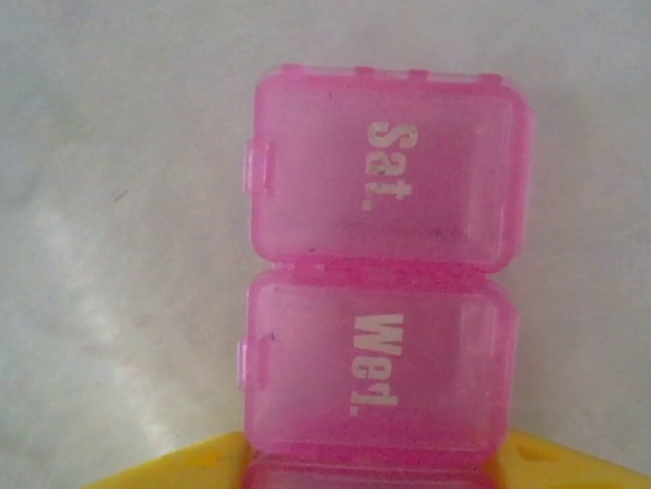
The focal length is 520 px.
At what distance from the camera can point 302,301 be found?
76mm

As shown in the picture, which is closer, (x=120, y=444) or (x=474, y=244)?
(x=474, y=244)

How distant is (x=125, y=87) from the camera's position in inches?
4.01

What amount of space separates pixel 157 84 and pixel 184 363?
54mm

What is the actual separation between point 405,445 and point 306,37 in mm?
72

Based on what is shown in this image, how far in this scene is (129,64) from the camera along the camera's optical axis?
0.10 m

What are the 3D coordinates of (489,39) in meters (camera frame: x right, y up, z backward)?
(0.030, 0.037, -0.094)

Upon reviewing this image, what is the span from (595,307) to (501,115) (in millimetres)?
44

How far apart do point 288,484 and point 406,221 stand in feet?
0.14

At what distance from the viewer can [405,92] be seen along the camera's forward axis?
2.98 inches

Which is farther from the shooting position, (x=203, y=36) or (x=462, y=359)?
(x=203, y=36)

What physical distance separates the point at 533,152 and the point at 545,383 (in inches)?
1.71

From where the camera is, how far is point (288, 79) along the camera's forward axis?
0.256 feet

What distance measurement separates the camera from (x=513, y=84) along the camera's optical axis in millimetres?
94

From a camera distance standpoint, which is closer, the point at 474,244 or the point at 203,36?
the point at 474,244

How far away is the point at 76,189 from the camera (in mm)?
104

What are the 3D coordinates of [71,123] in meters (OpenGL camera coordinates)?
(-0.049, 0.023, -0.103)

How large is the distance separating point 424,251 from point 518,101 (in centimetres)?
2.5

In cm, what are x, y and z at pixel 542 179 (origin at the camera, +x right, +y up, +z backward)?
(4.0, 1.2, -9.4)

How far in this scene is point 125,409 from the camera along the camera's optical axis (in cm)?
10.6

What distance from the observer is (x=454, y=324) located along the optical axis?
2.92 inches
